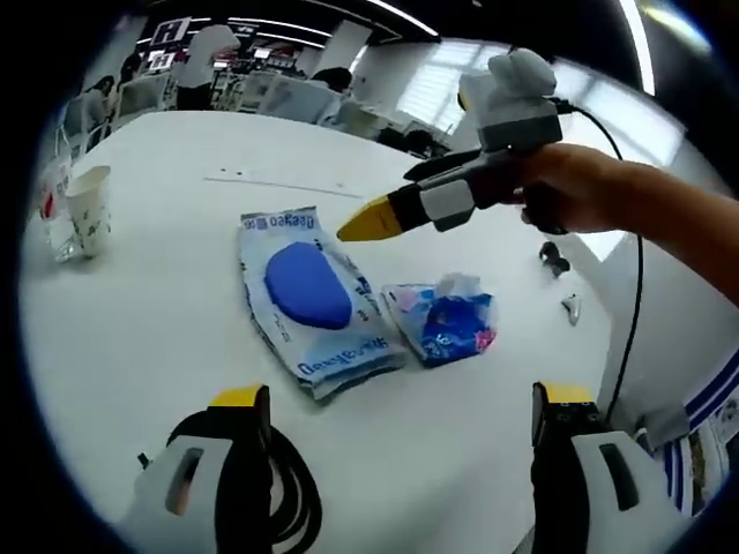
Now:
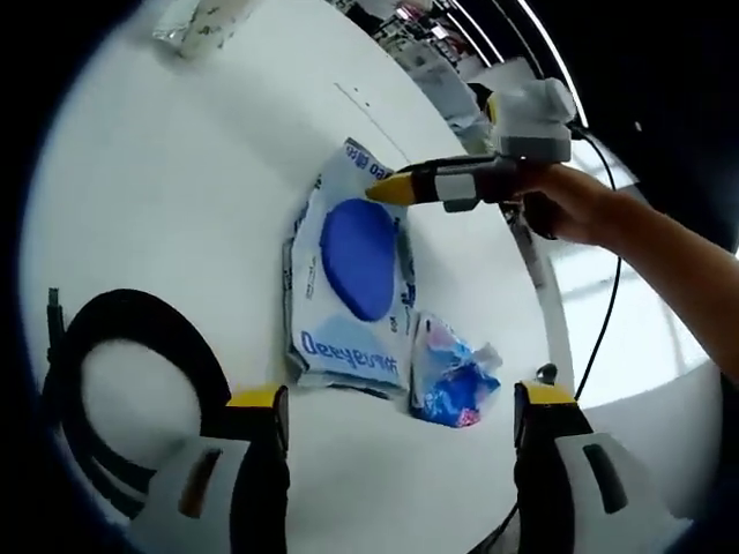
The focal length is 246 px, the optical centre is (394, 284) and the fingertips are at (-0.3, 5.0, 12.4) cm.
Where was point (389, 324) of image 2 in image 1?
[360, 317]
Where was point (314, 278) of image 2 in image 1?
[284, 327]
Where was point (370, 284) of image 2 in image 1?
[327, 301]
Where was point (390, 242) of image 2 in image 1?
[324, 261]
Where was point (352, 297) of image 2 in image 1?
[320, 319]
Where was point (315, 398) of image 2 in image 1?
[340, 402]
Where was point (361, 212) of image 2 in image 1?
[288, 258]
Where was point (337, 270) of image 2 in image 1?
[297, 310]
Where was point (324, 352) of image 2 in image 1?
[319, 367]
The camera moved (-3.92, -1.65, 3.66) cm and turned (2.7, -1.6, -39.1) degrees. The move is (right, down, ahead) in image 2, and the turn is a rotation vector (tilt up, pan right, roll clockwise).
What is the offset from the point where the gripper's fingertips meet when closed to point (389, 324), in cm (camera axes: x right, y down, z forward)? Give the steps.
In image 1: (360, 317)
Lens distortion: small
With the camera's turn undone = (360, 317) rotated by (-2.7, 1.6, 39.1) degrees = (349, 301)
Shift in x = 349 - 389 = -40 px
Pixels from centre = 349 - 394 = -45 px
Depth = (focal length × move right - pixels from centre × move ahead) / shift = (246 × (-3.92) - (-45) × 3.66) / (-40) = (-964.32 - (-164.7)) / (-40) = -799.62 / (-40) = 20.0 cm
Right of the camera = (x - centre x) × depth / focal length = (389 - 394) × 20.0 / 246 = -0.4 cm
Down from the camera = (y - centre y) × depth / focal length = (324 - 284) × 20.0 / 246 = 3.3 cm
From the fingertips = (right, down, depth) - fingertips = (-0.4, 3.3, 20.0) - (-0.3, 5.0, 12.4) = (-0.1, -1.7, 7.6) cm
Between the fingers? no
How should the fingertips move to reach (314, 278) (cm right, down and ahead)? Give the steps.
In image 1: (284, 327)
Lens distortion: too large to triangulate
Depth by eye ≈ 15.0 cm
Right of the camera ≈ -5.1 cm
Down from the camera ≈ -0.4 cm
From the fingertips = (right, down, depth) - fingertips = (-5.1, -0.4, 15.0) - (-0.3, 5.0, 12.4) = (-4.8, -5.4, 2.6) cm
Between the fingers? no
